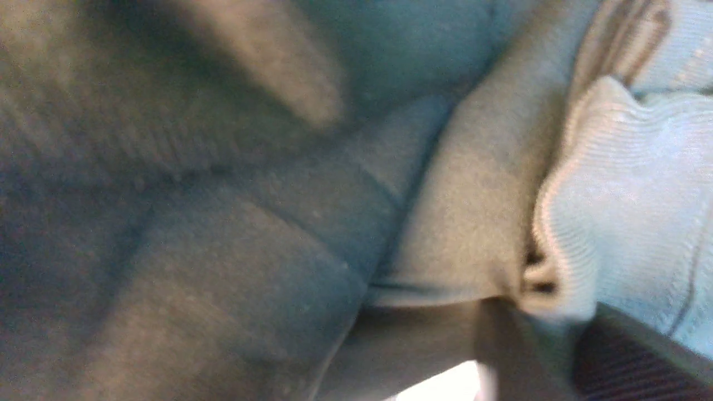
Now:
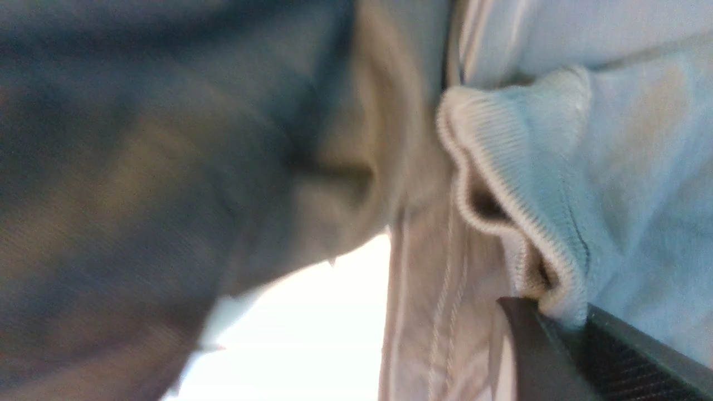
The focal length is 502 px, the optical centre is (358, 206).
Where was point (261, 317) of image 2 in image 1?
out of view
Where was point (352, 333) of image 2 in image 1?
out of view
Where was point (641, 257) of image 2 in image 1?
out of view
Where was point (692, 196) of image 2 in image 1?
out of view
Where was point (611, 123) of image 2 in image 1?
out of view
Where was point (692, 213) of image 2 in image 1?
out of view
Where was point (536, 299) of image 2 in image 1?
on the gripper
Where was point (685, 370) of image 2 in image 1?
on the gripper
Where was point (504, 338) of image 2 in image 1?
on the gripper
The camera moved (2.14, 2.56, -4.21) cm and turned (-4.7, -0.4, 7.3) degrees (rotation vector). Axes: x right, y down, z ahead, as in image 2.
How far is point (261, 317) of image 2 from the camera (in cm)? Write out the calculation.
Match in image 1: out of view, so can't triangulate
Estimated depth ≈ 16.0 cm
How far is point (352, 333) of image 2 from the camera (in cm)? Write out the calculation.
Match in image 1: out of view, so can't triangulate
Estimated depth ≈ 16.5 cm
